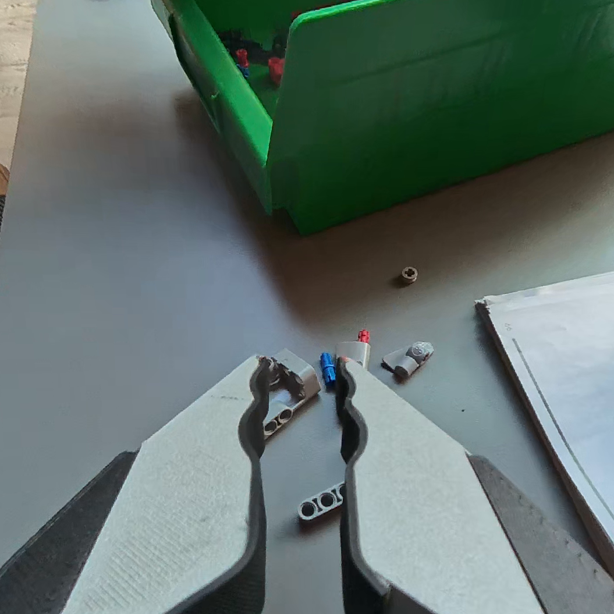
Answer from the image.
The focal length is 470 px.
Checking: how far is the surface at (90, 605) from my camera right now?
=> 5.8 centimetres.
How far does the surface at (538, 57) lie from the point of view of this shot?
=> 22.5 centimetres.
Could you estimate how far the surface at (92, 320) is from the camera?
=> 22.8 centimetres.
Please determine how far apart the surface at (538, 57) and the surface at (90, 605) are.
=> 25.3 centimetres.
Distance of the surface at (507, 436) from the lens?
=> 18.6 centimetres.
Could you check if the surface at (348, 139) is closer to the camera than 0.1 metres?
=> No.
